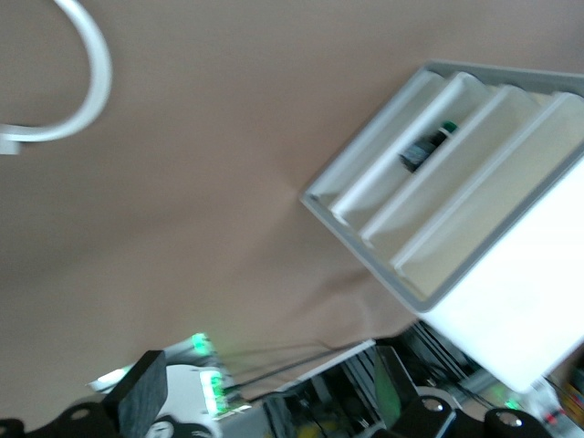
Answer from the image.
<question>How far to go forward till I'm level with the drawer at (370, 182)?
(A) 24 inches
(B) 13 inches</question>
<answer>B</answer>
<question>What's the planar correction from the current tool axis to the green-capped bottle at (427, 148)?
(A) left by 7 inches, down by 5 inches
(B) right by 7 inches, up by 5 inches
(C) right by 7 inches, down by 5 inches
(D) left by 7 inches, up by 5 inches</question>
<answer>B</answer>
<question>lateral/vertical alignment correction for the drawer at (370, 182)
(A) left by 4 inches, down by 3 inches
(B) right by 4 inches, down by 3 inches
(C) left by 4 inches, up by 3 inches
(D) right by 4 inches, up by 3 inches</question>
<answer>D</answer>
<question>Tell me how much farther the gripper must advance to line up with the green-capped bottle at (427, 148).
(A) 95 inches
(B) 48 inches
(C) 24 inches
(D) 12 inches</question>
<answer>D</answer>
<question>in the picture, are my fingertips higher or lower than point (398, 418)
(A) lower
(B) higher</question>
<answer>B</answer>
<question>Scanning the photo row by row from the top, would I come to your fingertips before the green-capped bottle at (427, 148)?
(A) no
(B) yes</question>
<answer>A</answer>
